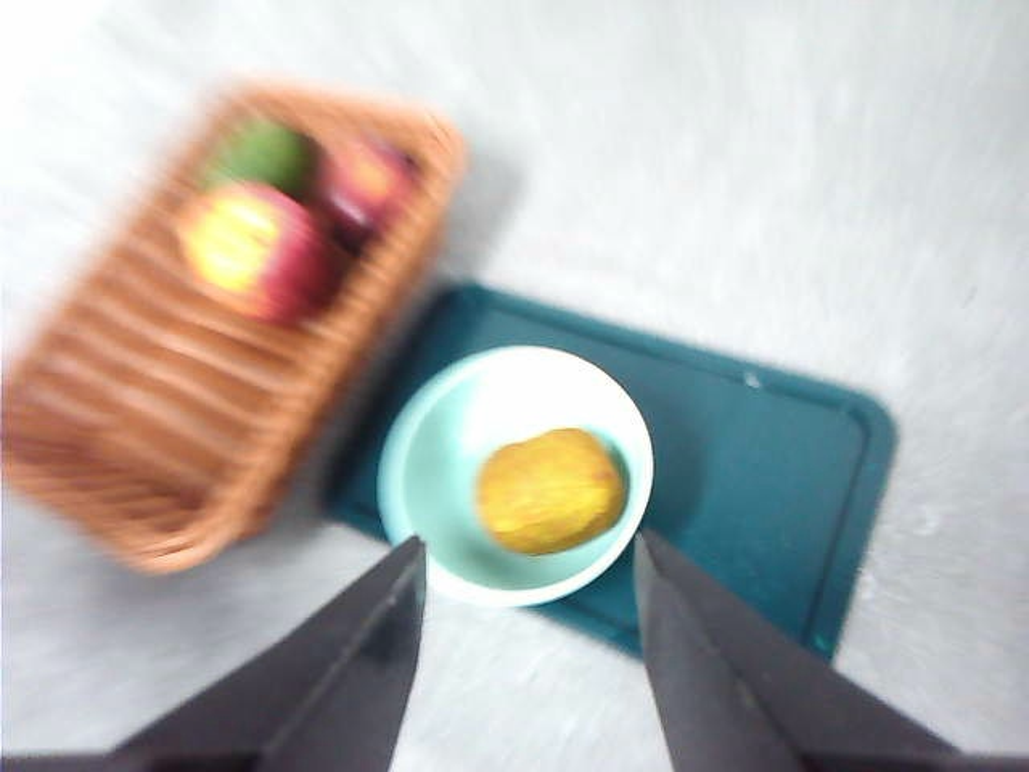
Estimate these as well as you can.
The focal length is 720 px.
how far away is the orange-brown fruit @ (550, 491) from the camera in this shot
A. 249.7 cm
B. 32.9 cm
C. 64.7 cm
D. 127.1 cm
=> B.
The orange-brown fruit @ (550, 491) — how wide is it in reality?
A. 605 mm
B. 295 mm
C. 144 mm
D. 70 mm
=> D.
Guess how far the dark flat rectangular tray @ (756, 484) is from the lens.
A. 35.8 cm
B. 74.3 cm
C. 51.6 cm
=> A.
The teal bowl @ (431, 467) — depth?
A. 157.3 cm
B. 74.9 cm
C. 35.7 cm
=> C.
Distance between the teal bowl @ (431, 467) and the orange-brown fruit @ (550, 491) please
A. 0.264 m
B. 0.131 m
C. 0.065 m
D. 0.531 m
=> C.
